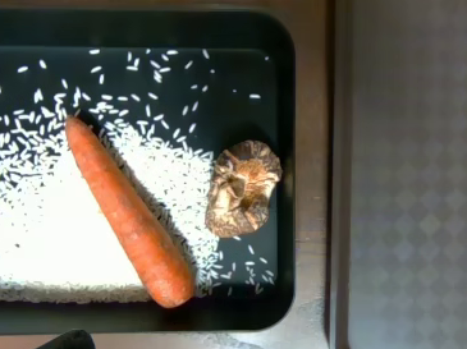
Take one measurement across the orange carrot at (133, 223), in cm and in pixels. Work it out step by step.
True span ≈ 13.6 cm
Edge pixels: (67, 118), (183, 302)
Apparent span = √((183 - 67)² + (302 - 118)²) = 218 px
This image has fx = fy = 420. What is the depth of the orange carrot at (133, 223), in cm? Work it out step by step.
Depth = focal length × true span / apparent span = 420 × 13.6 / 218 = 26.2 cm
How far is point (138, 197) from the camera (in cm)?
26.5
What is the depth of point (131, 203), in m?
0.257
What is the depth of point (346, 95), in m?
0.280
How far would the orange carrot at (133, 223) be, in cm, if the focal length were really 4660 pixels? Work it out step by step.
Depth = focal length × true span / apparent span = 4660 × 13.6 / 218 = 290.7 cm
